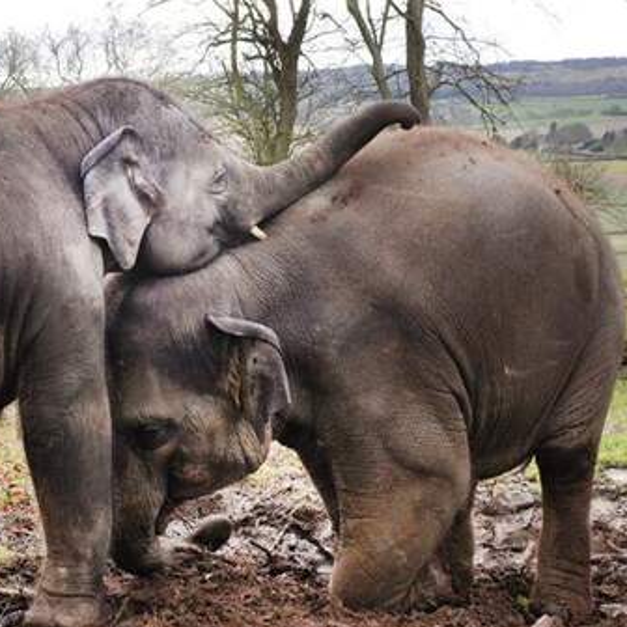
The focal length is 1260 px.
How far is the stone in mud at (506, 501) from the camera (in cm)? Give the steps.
Endpoints: (486, 497), (538, 506)
True span ≈ 33.5 cm
Span in pixels = √((538 − 486)² + (506 − 497)²) = 53 px
Depth = focal length × true span / span in pixels = 1260 × 33.5 / 53 = 796.4 cm
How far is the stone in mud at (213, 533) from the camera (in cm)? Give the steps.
Endpoints: (227, 516), (200, 548)
True span ≈ 23.0 cm
Span in pixels = √((227 − 200)² + (548 − 516)²) = 42 px
Depth = focal length × true span / span in pixels = 1260 × 23.0 / 42 = 690.0 cm
